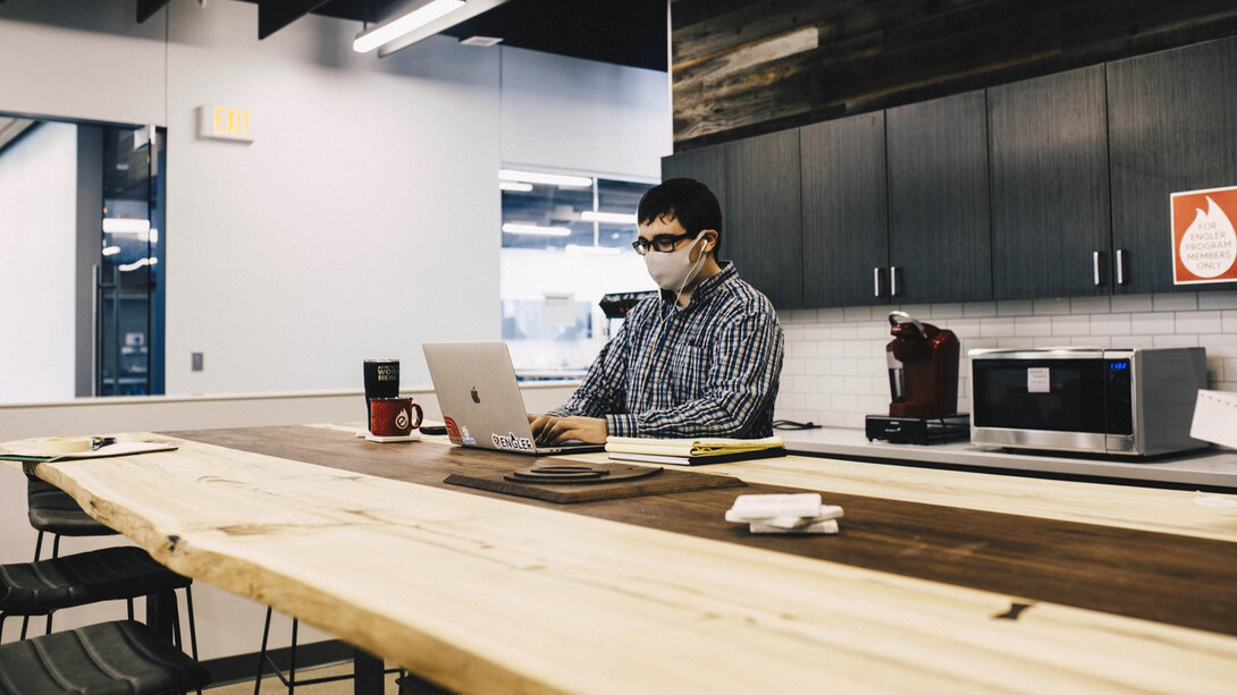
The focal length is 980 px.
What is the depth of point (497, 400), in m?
1.96
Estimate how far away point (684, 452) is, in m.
1.74
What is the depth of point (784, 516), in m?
1.03
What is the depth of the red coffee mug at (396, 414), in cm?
222.5
